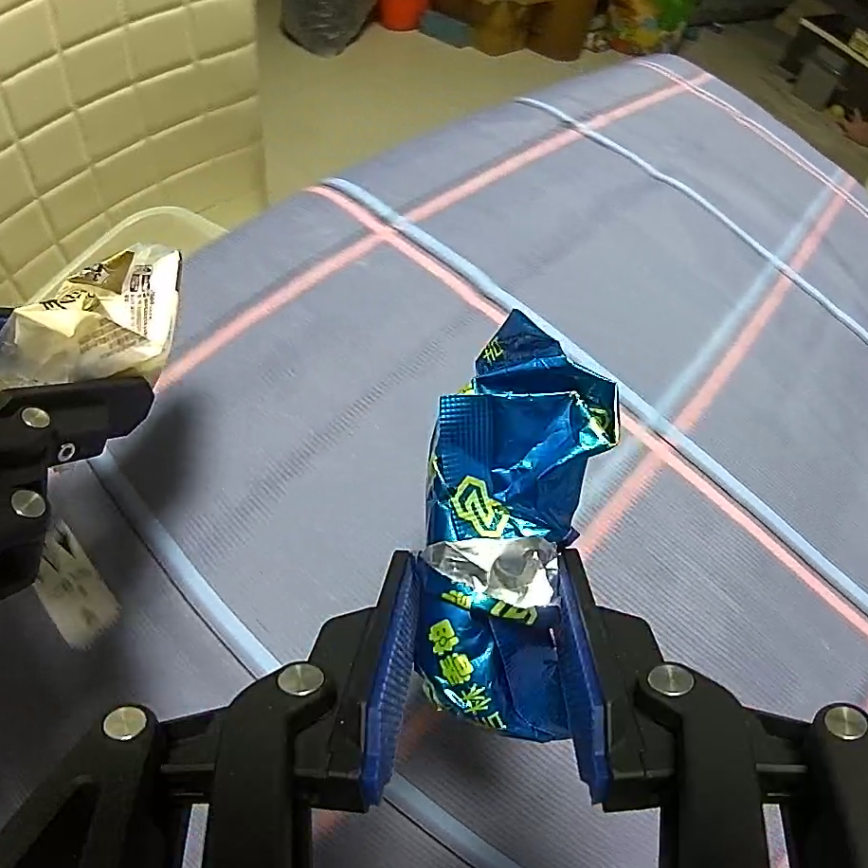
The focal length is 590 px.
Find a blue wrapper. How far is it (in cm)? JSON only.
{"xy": [515, 443], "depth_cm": 10.7}
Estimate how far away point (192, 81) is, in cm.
45.0
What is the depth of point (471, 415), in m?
0.11
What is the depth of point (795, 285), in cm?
30.8
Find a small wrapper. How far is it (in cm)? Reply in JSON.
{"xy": [109, 322], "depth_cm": 13.1}
